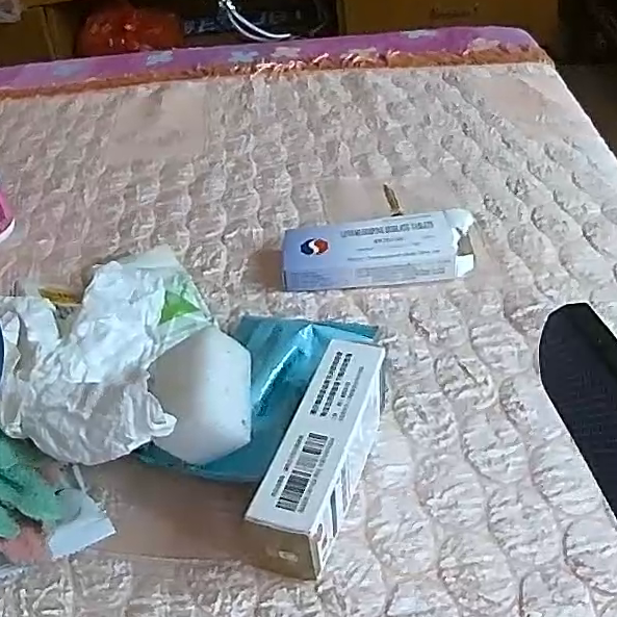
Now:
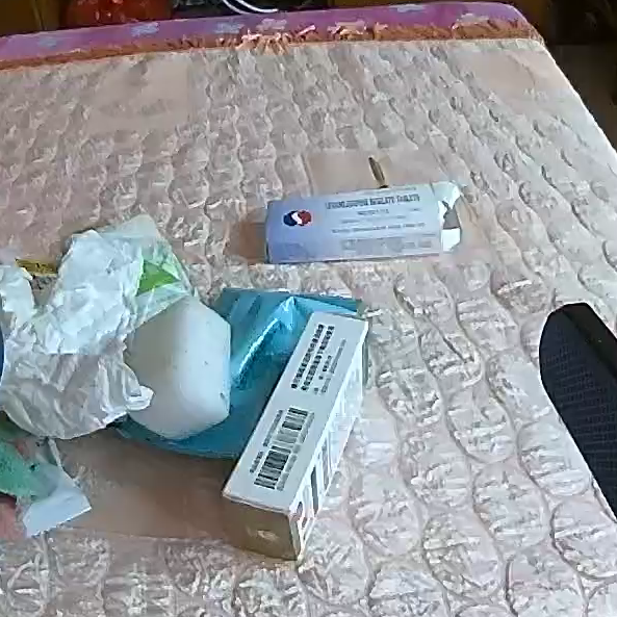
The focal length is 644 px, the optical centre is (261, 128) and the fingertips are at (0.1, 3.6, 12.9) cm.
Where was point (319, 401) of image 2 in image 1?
[338, 426]
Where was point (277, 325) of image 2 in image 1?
[296, 352]
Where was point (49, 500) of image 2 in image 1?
[74, 524]
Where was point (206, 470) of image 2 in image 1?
[228, 494]
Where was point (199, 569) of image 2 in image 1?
[221, 590]
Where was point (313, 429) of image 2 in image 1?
[333, 453]
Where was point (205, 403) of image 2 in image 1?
[226, 429]
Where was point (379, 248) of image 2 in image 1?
[394, 275]
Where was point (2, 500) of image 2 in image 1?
[28, 525]
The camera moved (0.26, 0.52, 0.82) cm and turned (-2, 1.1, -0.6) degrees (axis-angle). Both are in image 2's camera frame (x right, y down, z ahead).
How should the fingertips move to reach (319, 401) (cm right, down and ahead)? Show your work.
In image 1: (338, 426)
Lens distortion: too large to triangulate
Depth by eye ≈ 25.6 cm
Right of the camera ≈ 2.5 cm
Down from the camera ≈ 11.6 cm
From the fingertips = (right, down, depth) - fingertips = (2.5, 11.6, 25.6) - (0.1, 3.6, 12.9) = (2.4, 8.0, 12.7) cm
Between the fingers? no
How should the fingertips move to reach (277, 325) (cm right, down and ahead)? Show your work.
In image 1: (296, 352)
Lens distortion: small
Without the rotation = (296, 352) rotated by (2, -1.1, 0.6) degrees = (281, 327)
Parallax in x = 281 - 277 = 4 px, too small to triangulate
Depth by eye ≈ 31.0 cm
Right of the camera ≈ 0.8 cm
Down from the camera ≈ 9.8 cm
From the fingertips = (right, down, depth) - fingertips = (0.8, 9.8, 31.0) - (0.1, 3.6, 12.9) = (0.7, 6.2, 18.1) cm
Between the fingers? no
